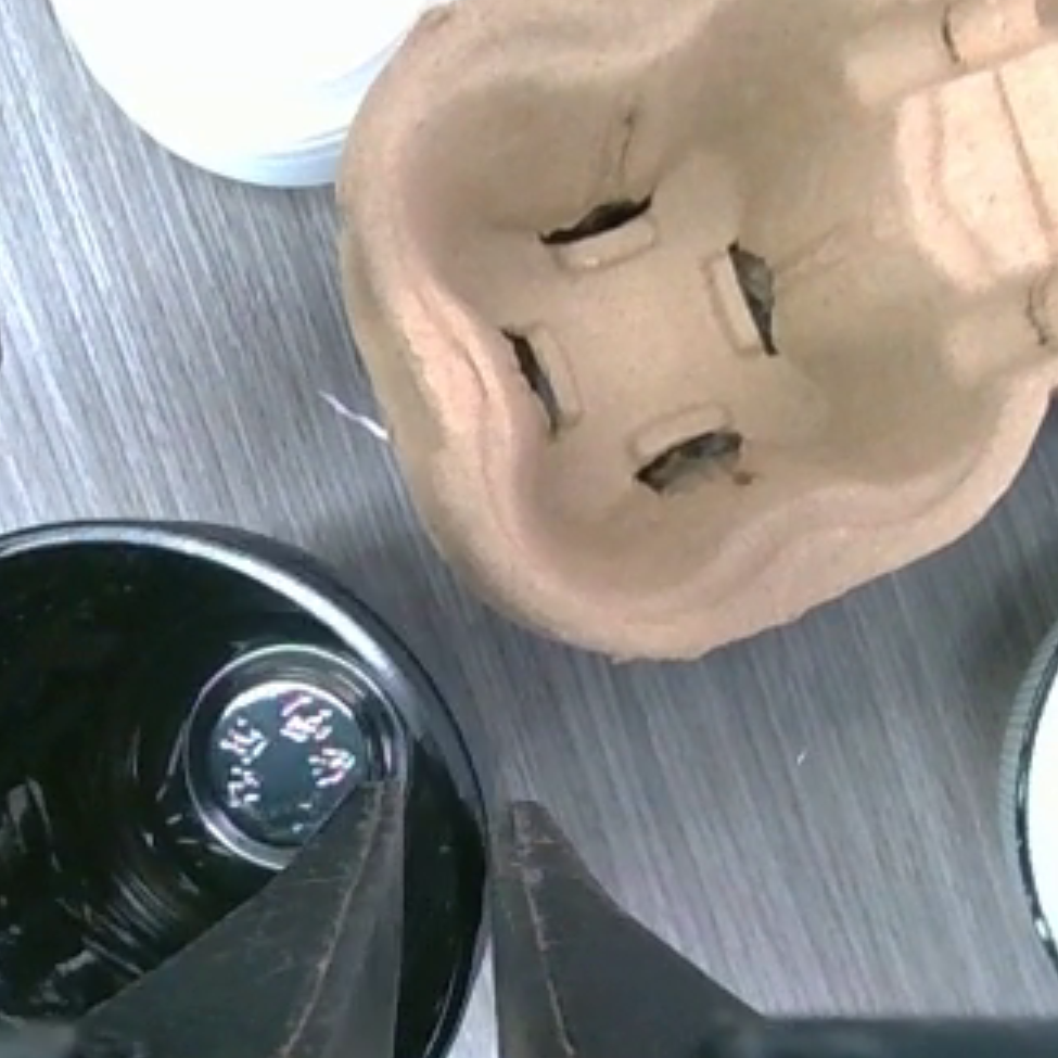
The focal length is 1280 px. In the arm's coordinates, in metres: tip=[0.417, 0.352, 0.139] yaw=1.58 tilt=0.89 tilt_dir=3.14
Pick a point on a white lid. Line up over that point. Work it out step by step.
White lid: at (239, 17)
Where the gripper would land: (440, 826)
Error right in the image ≈ -0.038 m
Error up in the image ≈ 0.138 m
Image right, in the arm's axes = (cos(yaw), sin(yaw)) = (cos(1.58), sin(1.58)) = (-0.009, 1.000)
Image up, in the arm's axes = (-sin(yaw), cos(yaw)) = (-1.000, -0.009)
Move = error right × image right + error up × image up = -0.038 × (-0.009, 1.000) + 0.138 × (-1.000, -0.009) = (-0.138, -0.039) m
New position = tip + move = (0.417, 0.352) + (-0.138, -0.039) = (0.279, 0.313) m
Distance to move = √((-0.138)² + (-0.039)²) = 0.143 m
Lined up before moving (within 0.02 m)? 0.143 ≥ 0.02, so no
